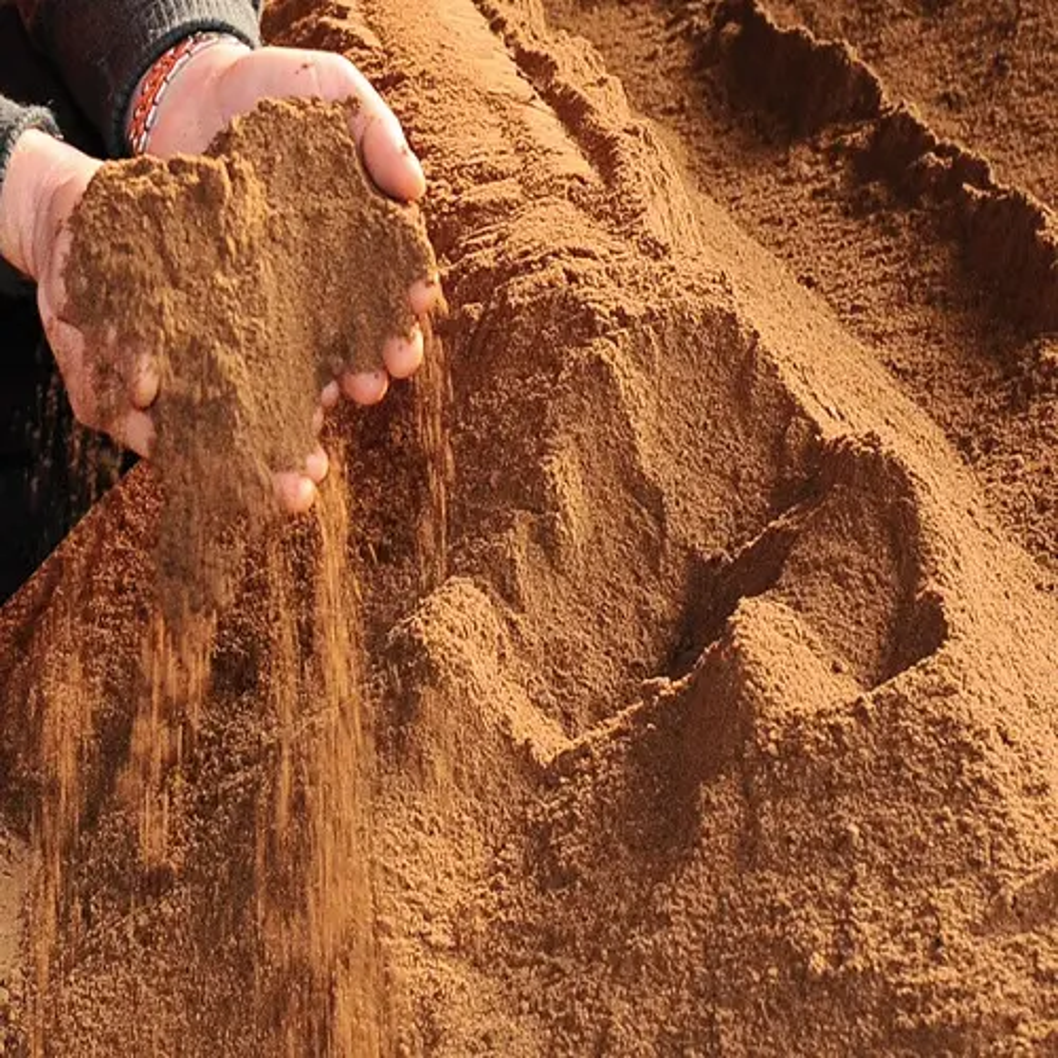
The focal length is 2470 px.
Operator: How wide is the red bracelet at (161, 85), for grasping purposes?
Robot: 0.012 meters
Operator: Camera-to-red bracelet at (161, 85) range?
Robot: 1.123 meters
